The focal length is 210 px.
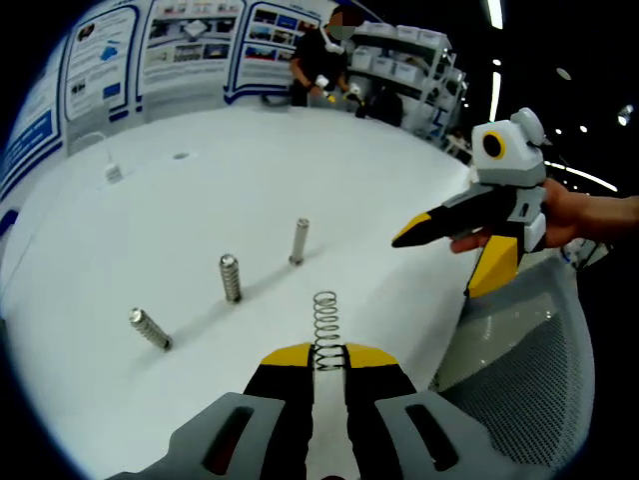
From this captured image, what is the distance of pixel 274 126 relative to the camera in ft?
2.16

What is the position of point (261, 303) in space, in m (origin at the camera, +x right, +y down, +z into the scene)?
(-0.060, 0.057, 0.196)

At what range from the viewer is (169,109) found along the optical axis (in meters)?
0.63

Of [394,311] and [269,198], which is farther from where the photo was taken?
[269,198]

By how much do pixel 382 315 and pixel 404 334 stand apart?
3.4 cm

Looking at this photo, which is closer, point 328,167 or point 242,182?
point 242,182

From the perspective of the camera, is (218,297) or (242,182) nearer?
(218,297)

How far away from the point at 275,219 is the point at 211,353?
0.641 ft

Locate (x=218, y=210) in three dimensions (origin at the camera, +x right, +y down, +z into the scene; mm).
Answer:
(-151, -50, 277)

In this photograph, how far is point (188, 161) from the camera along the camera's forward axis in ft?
1.20

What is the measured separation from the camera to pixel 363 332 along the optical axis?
198mm

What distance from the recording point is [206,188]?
0.31 metres

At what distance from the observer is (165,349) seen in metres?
0.13

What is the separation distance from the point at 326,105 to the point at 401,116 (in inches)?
43.06

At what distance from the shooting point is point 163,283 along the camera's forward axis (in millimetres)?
177

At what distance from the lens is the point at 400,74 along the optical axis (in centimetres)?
170.4

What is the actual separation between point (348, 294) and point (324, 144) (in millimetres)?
519

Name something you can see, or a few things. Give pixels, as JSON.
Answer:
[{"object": "spring", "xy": [326, 318]}]
